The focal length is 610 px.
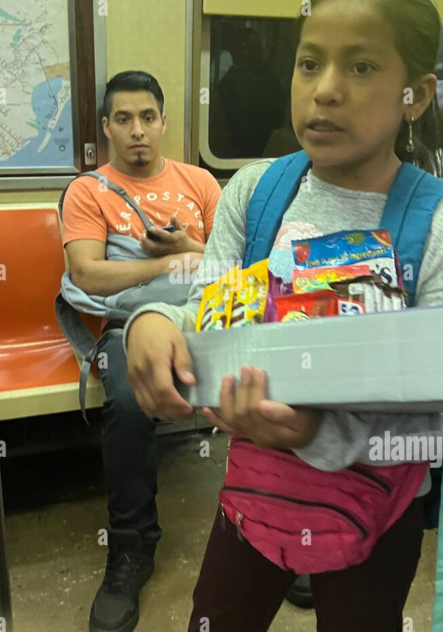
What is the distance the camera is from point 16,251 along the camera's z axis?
7.45 ft

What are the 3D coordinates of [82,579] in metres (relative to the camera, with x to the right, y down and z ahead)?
(-0.42, 0.79, 1.84)

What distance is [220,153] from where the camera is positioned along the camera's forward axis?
2617mm

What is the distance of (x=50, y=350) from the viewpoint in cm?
225

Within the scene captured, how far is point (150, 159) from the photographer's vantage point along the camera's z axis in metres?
2.05

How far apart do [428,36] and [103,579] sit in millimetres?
1692

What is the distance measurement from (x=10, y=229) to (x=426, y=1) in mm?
1874

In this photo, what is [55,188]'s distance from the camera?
2.38 metres

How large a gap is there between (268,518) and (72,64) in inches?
79.4

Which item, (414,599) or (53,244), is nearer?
(414,599)

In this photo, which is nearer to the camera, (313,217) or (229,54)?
(313,217)

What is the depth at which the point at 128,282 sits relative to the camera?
1900mm

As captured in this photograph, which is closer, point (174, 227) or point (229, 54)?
point (174, 227)

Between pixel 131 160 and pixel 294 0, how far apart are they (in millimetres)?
999

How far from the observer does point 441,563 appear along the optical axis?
0.77m

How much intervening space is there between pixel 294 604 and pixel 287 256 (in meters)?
1.44

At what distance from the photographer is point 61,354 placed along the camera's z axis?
7.29 ft

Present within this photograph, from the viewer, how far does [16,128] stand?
2269mm

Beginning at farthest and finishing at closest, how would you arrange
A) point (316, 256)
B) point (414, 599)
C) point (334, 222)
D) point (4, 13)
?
point (4, 13)
point (414, 599)
point (334, 222)
point (316, 256)

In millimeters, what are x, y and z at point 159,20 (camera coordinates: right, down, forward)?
(-241, -1141, 2337)

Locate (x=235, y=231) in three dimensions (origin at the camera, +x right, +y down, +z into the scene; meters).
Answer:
(0.02, -0.11, 0.81)

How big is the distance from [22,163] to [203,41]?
0.87 m

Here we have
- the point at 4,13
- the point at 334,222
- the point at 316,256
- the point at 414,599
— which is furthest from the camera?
the point at 4,13
